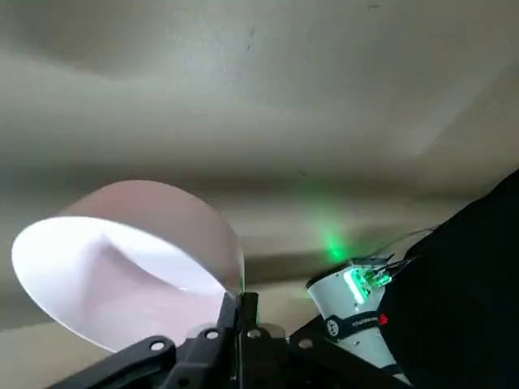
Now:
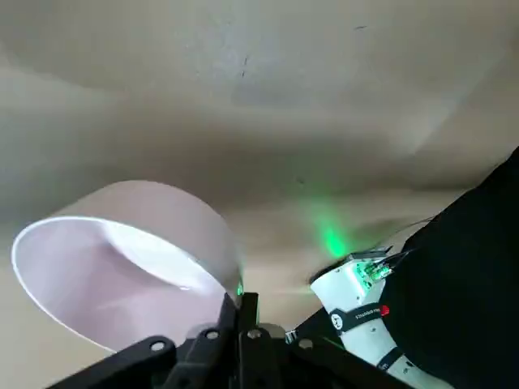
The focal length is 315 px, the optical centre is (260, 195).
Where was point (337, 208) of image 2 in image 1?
[338, 211]
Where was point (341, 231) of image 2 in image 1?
[341, 235]
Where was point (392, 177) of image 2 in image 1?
[394, 182]
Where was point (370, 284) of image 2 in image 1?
[368, 292]
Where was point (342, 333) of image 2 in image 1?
[337, 340]
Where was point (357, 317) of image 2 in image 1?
[353, 324]
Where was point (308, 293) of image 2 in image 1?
[305, 298]
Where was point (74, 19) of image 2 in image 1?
out of view
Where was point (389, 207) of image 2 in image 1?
[391, 214]
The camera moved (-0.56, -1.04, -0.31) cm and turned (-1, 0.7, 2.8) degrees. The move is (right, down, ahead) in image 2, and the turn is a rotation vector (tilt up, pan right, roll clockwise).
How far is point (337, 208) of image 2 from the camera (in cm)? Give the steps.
Match in image 1: (338, 211)
Lens distortion: small
With the camera's turn undone = (338, 211) rotated by (1, -0.7, -2.8) degrees = (334, 202)
Shift in y = 202 - 208 = -6 px, too small to triangulate
Estimated depth ~ 52.5 cm
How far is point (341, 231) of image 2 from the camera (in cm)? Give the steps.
Match in image 1: (341, 235)
Lens distortion: small
With the camera's turn undone = (341, 235) rotated by (1, -0.7, -2.8) degrees = (338, 225)
Shift in y = 225 - 231 = -6 px, too small to triangulate
Estimated depth ~ 61.0 cm
